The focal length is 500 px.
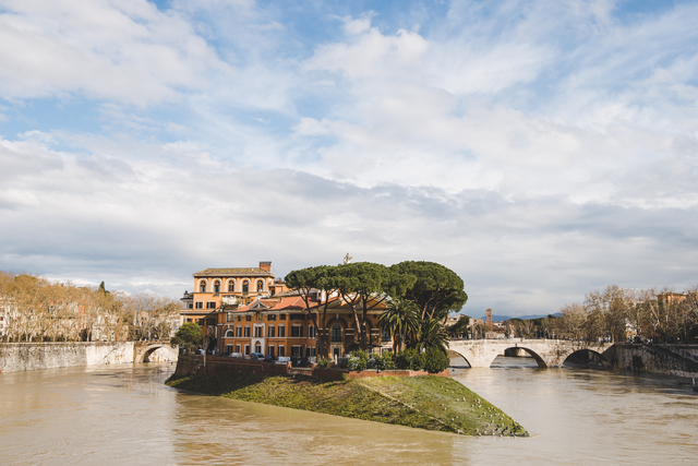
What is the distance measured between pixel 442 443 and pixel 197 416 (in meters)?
25.6

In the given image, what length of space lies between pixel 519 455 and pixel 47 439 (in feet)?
117

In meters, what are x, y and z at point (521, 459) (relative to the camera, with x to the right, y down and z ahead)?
(11.27, 14.80, 32.66)

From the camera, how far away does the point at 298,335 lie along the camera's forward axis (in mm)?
70125

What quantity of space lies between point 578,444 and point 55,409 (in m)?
51.1

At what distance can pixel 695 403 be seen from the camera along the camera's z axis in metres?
57.6

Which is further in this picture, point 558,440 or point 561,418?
point 561,418

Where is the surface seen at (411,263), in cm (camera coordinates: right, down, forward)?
(923, 449, 7369)

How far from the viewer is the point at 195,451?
3528cm

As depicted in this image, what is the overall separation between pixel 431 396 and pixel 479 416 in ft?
16.8

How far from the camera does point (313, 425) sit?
143 feet

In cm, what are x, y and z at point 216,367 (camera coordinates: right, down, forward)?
(-1909, 1932, 7212)

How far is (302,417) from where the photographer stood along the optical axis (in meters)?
47.3

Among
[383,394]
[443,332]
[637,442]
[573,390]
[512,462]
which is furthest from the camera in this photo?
[573,390]

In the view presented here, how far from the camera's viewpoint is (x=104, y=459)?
3319 centimetres

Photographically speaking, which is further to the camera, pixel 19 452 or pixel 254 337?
pixel 254 337

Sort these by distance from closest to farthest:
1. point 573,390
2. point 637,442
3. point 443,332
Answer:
point 637,442 → point 443,332 → point 573,390

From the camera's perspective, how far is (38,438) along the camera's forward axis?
39688 mm

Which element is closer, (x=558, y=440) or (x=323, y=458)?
(x=323, y=458)

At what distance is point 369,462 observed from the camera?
3225 centimetres

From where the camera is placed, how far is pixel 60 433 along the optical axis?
41.4 metres

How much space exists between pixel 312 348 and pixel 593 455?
40686 mm

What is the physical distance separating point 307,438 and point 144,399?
105ft
